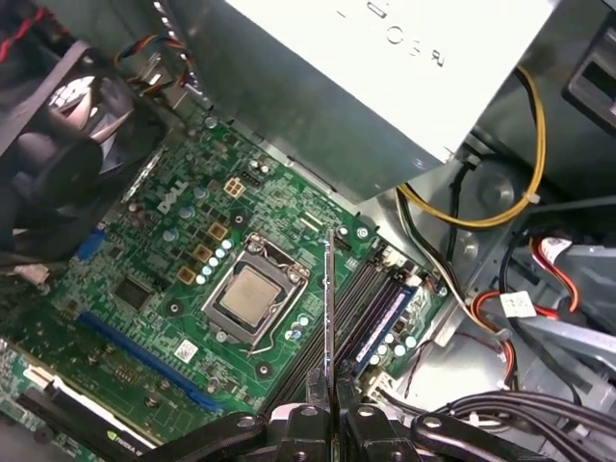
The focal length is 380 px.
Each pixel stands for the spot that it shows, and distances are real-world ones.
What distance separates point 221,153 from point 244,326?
0.398ft

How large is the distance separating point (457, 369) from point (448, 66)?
0.237 metres

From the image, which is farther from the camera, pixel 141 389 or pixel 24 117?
pixel 141 389

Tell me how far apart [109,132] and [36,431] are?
20.8cm

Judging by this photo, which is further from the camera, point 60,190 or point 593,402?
point 593,402

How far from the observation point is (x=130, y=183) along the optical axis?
0.262m

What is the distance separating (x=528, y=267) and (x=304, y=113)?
0.213 metres

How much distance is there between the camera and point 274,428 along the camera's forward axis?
0.350 ft

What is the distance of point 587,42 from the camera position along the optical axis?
16.0cm

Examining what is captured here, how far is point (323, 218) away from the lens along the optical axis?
0.273 meters

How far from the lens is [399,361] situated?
27.0cm

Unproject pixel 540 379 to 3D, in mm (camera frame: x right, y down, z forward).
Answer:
(145, 89, 233)

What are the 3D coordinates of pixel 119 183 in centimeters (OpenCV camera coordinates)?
(-10.4, -3.0, 21.2)

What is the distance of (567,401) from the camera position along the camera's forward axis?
0.210m

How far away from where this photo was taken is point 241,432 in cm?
9.6

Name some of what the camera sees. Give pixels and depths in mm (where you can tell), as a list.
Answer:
- ram (329, 298)
- black fan (68, 143): 153 mm
- processor socket (251, 300): 260 mm

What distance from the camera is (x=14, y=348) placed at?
0.605 feet

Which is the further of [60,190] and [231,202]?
[231,202]
